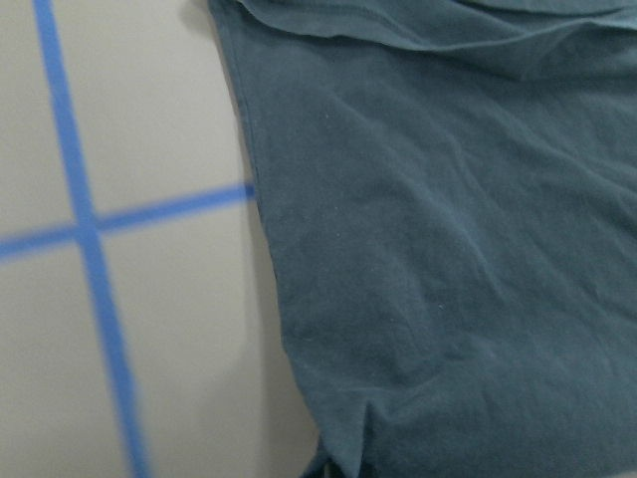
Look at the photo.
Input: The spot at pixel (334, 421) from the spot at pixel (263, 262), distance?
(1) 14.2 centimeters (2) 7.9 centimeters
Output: 2
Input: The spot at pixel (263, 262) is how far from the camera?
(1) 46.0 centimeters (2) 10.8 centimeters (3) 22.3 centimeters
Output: 3
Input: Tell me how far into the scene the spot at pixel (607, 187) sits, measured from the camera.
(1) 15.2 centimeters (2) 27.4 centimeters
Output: 2
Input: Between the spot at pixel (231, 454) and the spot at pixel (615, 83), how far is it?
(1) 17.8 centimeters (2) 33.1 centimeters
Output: 2
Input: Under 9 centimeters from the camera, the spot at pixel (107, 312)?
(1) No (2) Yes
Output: 1
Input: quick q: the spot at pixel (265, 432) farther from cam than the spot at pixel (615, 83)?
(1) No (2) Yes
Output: 1
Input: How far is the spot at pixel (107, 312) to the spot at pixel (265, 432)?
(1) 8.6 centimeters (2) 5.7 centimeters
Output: 1
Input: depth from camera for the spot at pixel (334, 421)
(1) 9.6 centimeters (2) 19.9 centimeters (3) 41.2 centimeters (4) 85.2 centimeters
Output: 2
